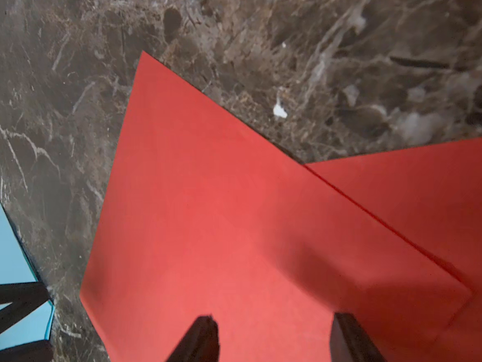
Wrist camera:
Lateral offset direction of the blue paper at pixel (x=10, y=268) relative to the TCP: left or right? left
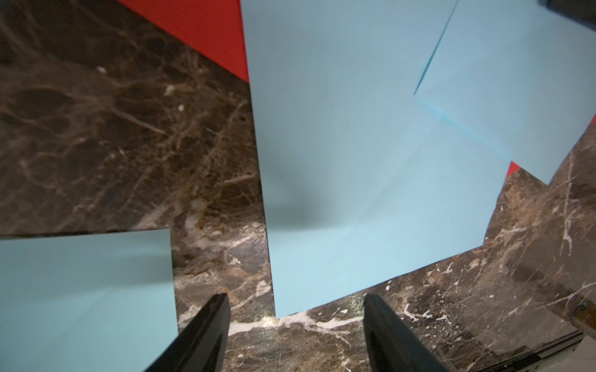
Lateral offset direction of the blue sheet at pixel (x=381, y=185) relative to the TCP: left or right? right
